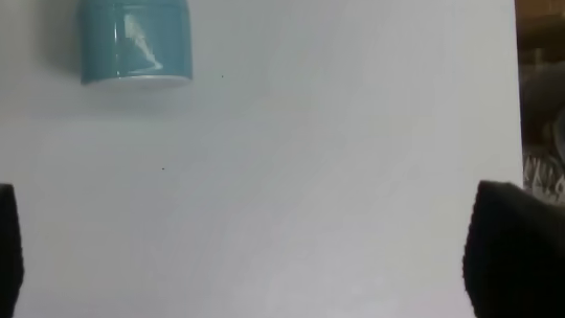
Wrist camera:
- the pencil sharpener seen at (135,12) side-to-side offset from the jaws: Left 5.1 cm.
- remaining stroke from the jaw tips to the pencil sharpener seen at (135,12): 20.8 cm.
